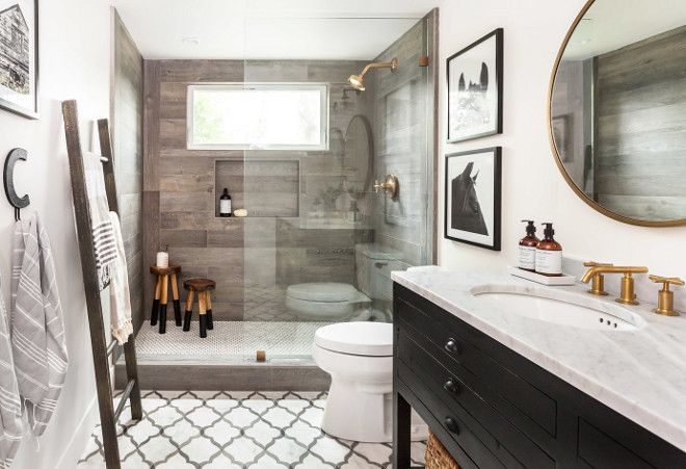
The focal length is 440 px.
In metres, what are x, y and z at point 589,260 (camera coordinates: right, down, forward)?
(0.83, 0.09, 1.48)

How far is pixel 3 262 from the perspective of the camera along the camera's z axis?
130cm

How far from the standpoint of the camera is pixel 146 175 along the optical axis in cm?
363

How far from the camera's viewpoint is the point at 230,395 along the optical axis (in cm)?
258

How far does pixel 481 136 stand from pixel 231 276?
2.43m

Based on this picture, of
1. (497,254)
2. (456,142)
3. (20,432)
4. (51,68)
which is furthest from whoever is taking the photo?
(456,142)

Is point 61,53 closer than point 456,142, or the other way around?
point 61,53

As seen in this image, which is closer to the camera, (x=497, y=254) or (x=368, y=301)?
(x=497, y=254)

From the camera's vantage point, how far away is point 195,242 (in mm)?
3717

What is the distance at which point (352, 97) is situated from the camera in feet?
8.59

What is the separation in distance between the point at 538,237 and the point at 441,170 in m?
0.98

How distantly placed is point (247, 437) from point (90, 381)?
84 centimetres

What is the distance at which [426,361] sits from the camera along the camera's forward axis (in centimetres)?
143

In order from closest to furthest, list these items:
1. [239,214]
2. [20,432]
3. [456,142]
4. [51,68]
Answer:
[20,432] → [51,68] → [456,142] → [239,214]

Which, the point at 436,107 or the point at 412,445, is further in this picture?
the point at 436,107

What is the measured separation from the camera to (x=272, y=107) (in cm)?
263

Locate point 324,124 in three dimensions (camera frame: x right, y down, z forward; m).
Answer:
(-0.11, -0.65, 2.61)

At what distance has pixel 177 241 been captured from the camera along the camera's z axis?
3.71 m

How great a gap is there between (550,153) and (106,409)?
6.69 ft

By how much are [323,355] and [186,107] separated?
8.33ft

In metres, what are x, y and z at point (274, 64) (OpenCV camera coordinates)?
(-0.41, -1.01, 2.63)

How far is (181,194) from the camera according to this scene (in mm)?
3682

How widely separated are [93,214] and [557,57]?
1.94m
